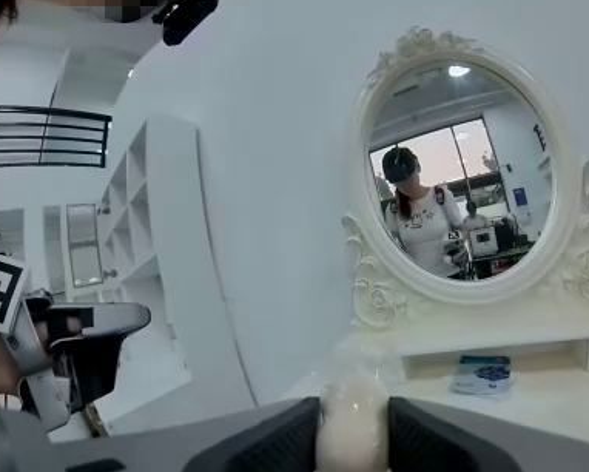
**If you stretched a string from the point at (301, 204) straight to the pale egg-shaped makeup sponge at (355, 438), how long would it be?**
705 mm

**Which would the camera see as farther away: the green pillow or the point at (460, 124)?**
not visible

